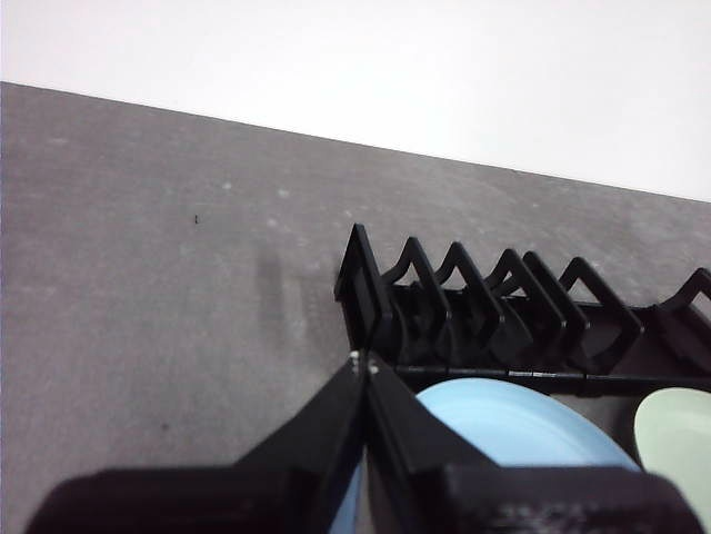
required lateral move for the blue plate at (506, 423) - Right
the green plate at (674, 435) along-axis offset from fingertips - 24.1 centimeters
claw alignment to the green plate at (674, 435) - Right 26.6 centimeters, down 21.5 centimeters
the blue plate at (506, 423) offset from the jaw tips along pointing direction - 21.1 centimeters
